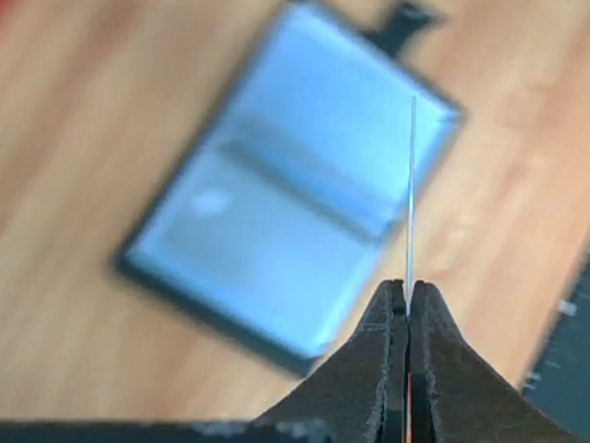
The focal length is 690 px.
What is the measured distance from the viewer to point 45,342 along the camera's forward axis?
0.311m

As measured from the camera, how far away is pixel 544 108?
0.358 metres

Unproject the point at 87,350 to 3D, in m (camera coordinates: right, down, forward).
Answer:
(-0.087, 0.055, 0.314)

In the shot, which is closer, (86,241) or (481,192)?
(86,241)

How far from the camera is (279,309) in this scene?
31.9cm

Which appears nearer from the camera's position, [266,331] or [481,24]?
[266,331]

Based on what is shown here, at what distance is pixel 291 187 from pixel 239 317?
63 mm

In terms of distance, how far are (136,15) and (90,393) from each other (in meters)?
0.166

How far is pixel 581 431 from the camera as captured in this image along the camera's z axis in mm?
364

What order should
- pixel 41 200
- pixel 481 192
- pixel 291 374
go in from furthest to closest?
pixel 481 192 → pixel 291 374 → pixel 41 200

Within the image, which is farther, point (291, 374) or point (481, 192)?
point (481, 192)

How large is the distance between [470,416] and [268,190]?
246 millimetres

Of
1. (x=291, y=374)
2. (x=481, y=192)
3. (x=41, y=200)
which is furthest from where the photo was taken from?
(x=481, y=192)

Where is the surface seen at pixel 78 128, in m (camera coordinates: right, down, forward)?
(-0.091, -0.040, 0.311)

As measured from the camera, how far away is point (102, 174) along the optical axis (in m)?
0.314

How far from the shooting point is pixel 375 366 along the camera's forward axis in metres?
0.096

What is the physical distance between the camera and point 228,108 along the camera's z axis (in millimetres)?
315

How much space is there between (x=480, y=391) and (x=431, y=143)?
0.265m

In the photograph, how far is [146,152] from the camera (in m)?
0.317

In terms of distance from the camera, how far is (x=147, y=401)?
0.320 meters

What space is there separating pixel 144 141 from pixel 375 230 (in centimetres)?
11.2

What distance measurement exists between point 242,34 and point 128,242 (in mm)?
108

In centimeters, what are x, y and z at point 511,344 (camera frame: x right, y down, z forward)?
(11.7, 6.7, 35.7)
